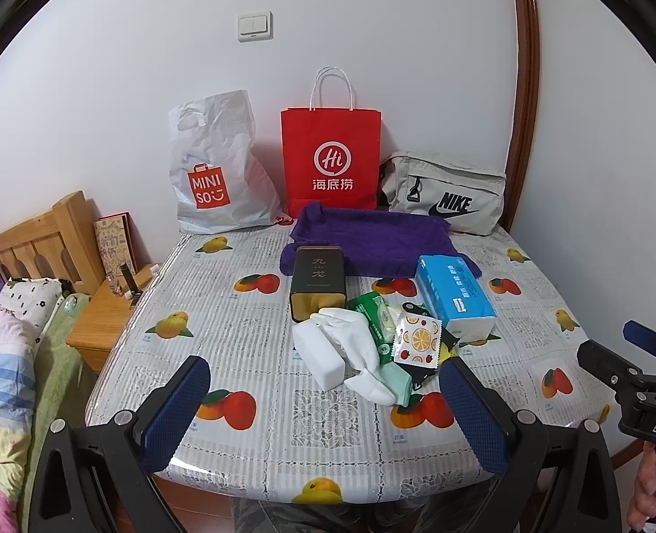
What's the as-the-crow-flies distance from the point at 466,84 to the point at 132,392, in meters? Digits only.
1.023
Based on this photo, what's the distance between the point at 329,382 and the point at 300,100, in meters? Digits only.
0.651
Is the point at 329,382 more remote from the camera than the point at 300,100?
no
